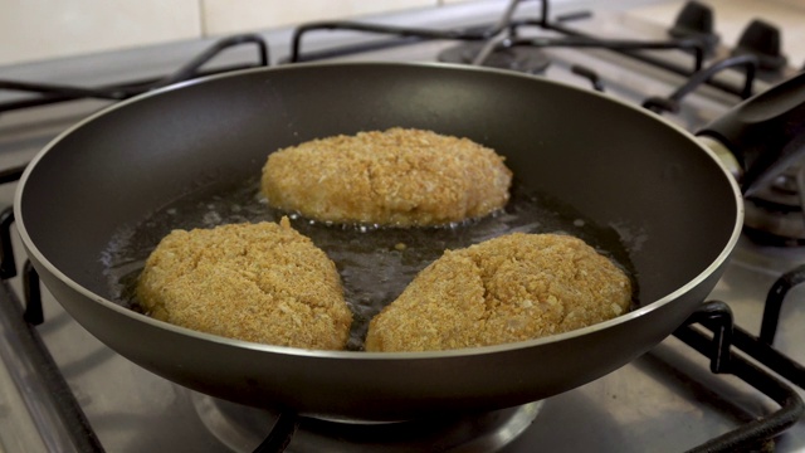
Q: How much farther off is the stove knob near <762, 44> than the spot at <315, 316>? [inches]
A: 10.1
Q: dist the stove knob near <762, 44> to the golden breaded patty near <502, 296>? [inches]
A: 13.3
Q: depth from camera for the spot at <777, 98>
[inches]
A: 22.0
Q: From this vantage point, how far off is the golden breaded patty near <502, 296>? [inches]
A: 20.0
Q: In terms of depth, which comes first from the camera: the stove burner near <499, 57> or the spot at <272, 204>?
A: spot at <272, 204>
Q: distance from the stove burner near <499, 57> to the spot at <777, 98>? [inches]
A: 8.1
